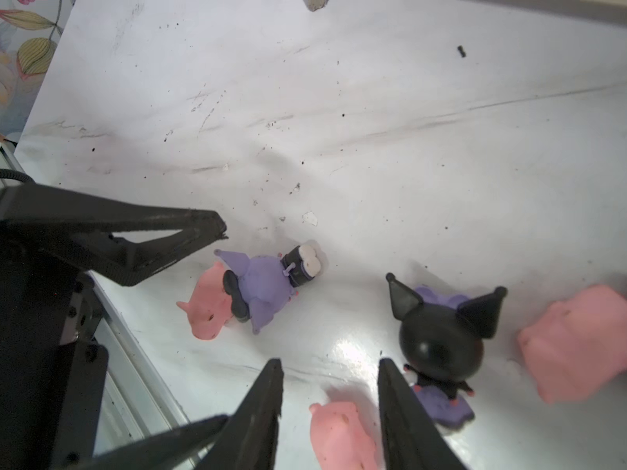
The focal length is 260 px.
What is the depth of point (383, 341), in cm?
15.6
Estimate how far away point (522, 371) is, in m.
0.128
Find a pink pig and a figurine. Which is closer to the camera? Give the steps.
Pink pig: at (343, 444), depth ≈ 13.5 cm
Figurine: at (262, 279), depth ≈ 15.8 cm
Comparison: 13.5 < 15.8
Closer to the camera: pink pig
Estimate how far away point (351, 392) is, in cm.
16.0
